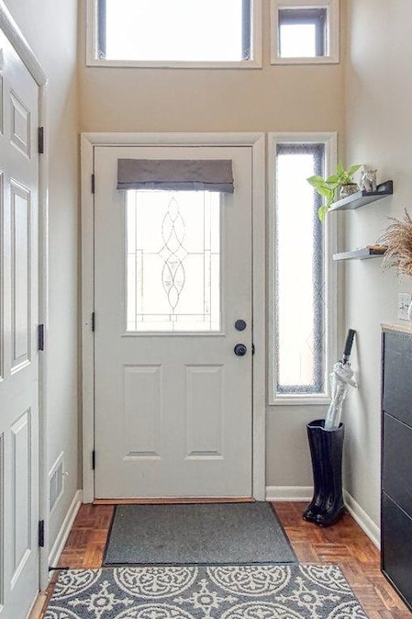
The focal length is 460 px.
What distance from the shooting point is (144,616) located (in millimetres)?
1858

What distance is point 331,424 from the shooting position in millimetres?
2641

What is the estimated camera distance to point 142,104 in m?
2.72

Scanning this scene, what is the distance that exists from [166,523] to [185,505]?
0.22 m

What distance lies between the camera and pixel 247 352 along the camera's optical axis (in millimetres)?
2823

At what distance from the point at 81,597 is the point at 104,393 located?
3.55ft

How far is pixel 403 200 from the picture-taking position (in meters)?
2.17

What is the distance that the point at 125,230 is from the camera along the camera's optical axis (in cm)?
273

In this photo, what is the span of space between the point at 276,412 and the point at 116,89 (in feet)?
7.21

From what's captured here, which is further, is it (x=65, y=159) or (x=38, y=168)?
(x=65, y=159)

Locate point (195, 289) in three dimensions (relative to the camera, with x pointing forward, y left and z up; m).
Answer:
(2.80, 0.07, 0.12)

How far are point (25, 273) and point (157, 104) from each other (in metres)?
1.54

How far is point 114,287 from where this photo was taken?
2.75 m

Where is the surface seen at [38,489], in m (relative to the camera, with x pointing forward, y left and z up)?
(1.92, 0.71, -0.75)

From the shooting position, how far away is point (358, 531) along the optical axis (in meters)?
2.56

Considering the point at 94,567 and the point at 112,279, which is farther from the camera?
the point at 112,279

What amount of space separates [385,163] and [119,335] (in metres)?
1.73

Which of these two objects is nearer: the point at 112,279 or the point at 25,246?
the point at 25,246

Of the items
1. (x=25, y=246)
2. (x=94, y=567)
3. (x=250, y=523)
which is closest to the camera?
(x=25, y=246)

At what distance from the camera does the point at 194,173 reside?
2.71 meters

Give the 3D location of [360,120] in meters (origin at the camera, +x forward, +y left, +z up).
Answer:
(2.61, -0.87, 1.07)

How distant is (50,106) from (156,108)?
82 cm

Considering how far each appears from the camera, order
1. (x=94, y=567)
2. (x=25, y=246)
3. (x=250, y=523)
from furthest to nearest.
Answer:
(x=250, y=523) > (x=94, y=567) > (x=25, y=246)
